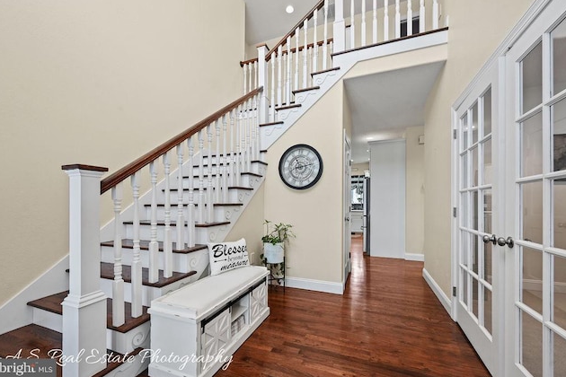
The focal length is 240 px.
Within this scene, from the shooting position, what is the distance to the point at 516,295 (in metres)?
1.28

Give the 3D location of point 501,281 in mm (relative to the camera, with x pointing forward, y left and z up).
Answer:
(1378, -1265, -538)

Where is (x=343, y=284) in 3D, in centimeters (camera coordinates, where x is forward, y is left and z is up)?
(291, -74, -118)

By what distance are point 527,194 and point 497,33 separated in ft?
3.33

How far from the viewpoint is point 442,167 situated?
8.41 ft

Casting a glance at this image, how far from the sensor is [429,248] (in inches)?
121

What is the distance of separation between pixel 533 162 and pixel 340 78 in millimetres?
2163

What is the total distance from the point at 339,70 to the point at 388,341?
112 inches

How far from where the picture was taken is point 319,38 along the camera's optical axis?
185 inches

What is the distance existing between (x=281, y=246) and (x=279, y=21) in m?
4.37

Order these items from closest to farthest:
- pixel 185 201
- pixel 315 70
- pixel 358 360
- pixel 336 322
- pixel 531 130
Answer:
pixel 531 130, pixel 358 360, pixel 336 322, pixel 185 201, pixel 315 70

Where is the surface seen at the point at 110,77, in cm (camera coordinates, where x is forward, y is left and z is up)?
(227, 166, 107)

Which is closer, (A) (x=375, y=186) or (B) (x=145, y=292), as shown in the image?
(B) (x=145, y=292)

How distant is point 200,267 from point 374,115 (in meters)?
3.49

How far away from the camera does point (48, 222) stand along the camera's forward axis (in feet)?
6.03

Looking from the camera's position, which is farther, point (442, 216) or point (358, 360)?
point (442, 216)

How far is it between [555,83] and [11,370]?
3.02 m

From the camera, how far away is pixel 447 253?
239 cm

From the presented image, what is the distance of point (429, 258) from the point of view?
3.08 metres

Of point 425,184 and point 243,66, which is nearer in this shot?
point 425,184

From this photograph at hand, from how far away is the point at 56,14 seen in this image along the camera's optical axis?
1.87m

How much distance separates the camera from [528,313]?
3.87 feet

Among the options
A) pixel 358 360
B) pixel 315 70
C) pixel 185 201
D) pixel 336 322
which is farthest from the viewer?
pixel 315 70
